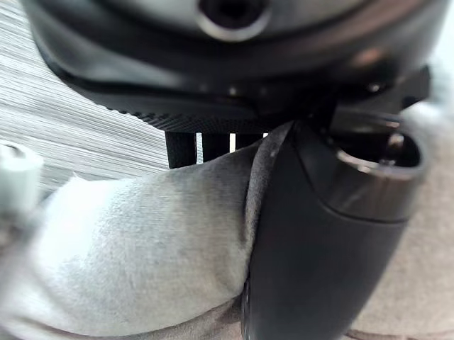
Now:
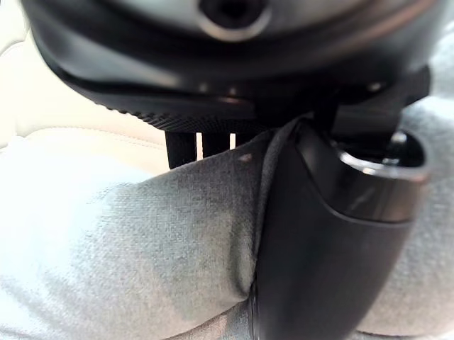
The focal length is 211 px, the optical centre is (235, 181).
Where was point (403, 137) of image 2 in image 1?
moved
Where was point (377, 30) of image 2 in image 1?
moved
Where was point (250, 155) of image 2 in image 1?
moved
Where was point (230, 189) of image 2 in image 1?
moved
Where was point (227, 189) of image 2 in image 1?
moved
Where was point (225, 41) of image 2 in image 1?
on the gripper
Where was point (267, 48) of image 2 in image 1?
on the gripper
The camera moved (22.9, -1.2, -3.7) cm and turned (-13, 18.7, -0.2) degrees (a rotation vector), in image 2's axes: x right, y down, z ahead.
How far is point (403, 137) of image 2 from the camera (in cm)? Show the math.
Same point in image 1: it moved, so can't triangulate
Estimated depth ≈ 5.3 cm
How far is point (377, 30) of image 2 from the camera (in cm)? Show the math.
Same point in image 1: it moved, so can't triangulate
Estimated depth ≈ 3.9 cm
